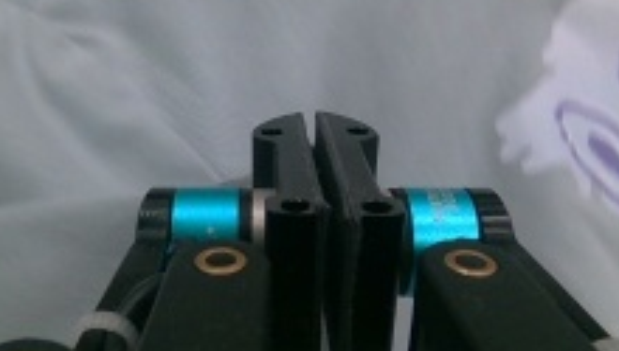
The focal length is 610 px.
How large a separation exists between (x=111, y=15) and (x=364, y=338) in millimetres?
120

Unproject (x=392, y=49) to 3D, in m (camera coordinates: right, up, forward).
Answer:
(0.021, 0.033, 0.158)

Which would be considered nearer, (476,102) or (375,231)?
(375,231)

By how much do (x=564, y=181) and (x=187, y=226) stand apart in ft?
0.32

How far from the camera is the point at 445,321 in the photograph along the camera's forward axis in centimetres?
7.0

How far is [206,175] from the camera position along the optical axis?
0.14 meters

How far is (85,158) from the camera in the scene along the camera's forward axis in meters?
0.15

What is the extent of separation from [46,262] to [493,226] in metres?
0.09

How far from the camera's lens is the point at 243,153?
144 mm

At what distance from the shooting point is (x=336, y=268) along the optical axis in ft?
0.29

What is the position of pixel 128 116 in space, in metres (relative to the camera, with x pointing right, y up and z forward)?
(-0.047, 0.015, 0.153)

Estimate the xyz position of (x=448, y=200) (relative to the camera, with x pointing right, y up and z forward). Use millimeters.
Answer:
(20, -4, 92)

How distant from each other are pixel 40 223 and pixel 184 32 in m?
0.06

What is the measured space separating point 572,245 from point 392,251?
0.08 meters

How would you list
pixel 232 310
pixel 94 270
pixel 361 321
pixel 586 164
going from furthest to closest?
pixel 586 164 > pixel 94 270 > pixel 361 321 > pixel 232 310

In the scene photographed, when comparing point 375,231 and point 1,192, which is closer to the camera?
point 375,231

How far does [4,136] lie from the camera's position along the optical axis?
0.15 meters

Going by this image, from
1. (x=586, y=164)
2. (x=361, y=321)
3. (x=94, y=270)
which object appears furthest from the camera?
(x=586, y=164)

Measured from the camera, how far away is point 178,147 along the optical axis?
14.8 centimetres

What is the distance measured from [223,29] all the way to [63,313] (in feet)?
0.27

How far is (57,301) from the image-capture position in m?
0.12

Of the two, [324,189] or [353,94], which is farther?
[353,94]

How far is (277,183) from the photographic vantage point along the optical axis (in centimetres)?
9.2
